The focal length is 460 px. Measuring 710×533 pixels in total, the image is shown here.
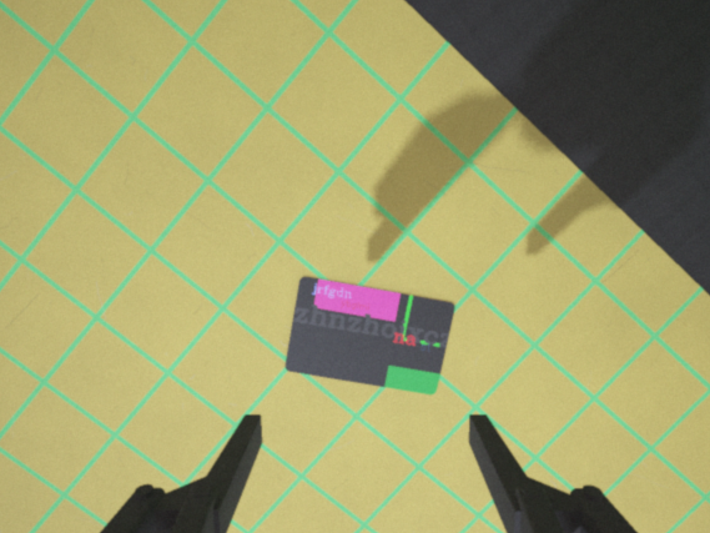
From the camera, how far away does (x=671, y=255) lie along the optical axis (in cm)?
25.2

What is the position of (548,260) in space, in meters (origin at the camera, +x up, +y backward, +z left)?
(0.003, -0.249, -0.105)

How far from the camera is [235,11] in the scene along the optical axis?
0.227 metres

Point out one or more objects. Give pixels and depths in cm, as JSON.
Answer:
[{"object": "card", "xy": [368, 336], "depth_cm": 25.1}]

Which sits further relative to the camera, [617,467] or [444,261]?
[617,467]

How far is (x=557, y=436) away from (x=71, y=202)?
0.295 metres

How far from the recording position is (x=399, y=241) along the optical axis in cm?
24.5

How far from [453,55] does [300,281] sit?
14.0 centimetres

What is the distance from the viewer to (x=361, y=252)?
0.805ft

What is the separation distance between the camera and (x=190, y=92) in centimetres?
23.1

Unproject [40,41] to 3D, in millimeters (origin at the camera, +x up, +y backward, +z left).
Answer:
(110, -226, 155)

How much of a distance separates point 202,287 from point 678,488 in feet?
0.982

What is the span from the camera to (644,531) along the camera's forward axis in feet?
0.899

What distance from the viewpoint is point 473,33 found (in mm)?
233

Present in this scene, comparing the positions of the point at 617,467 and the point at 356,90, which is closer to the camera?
the point at 356,90

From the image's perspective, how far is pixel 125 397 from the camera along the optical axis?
0.252 metres

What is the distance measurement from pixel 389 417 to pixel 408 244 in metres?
0.099
